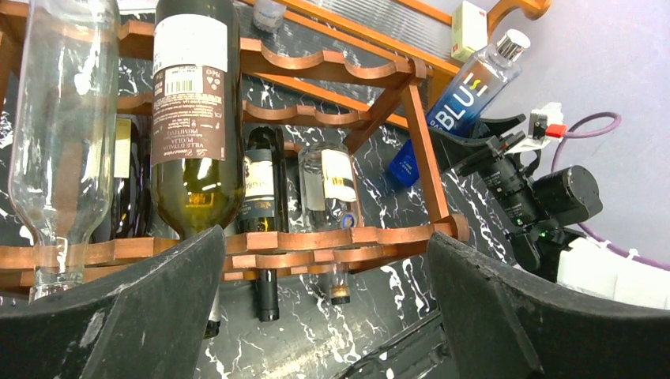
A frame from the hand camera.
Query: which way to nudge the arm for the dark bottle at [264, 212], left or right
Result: left
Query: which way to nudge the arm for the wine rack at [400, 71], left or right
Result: right
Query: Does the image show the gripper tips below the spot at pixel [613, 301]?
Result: no
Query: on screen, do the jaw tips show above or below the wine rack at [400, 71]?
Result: below
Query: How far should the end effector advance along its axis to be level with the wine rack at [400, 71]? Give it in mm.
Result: 297 millimeters
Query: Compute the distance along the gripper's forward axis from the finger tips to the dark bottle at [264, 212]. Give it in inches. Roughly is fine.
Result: 8 inches
